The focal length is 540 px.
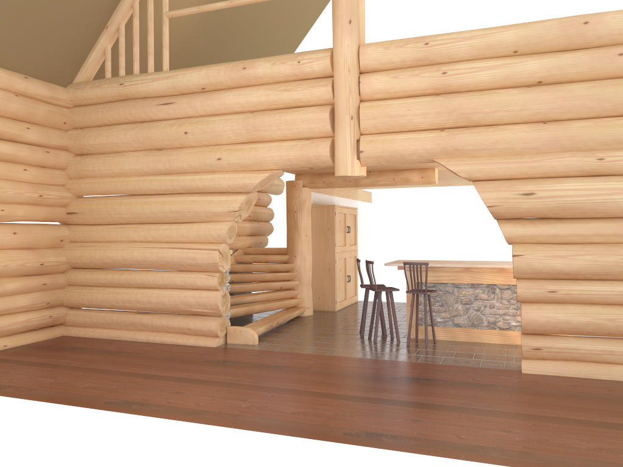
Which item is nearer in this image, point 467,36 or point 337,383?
point 337,383

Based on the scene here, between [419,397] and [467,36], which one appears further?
[467,36]

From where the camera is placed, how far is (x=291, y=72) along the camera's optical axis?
8078mm

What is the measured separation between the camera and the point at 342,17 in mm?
7635

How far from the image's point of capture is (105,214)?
9330 mm

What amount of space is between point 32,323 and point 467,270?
7.17m

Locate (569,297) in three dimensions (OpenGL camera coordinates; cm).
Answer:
(321, -80, -670)

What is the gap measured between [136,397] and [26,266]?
13.4 ft

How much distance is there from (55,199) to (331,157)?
16.3ft

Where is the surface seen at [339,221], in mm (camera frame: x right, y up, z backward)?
(659, 276, -12566)

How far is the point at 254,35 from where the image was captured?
12.7 metres

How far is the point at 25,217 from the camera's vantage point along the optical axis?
8.86 meters

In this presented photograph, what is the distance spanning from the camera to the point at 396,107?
7451 mm

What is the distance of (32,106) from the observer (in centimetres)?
882

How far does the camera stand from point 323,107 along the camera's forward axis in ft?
25.9

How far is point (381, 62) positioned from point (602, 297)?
13.8ft

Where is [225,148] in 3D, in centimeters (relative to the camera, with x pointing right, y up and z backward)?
(-135, 134, -847)

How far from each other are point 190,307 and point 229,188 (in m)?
2.00

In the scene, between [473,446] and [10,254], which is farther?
[10,254]

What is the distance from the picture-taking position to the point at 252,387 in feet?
20.6

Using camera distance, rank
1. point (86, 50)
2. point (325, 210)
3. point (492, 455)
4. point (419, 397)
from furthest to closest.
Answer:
point (325, 210), point (86, 50), point (419, 397), point (492, 455)

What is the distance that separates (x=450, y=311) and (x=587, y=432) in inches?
162

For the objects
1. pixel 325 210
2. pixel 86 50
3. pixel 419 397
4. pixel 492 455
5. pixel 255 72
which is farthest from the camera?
pixel 325 210
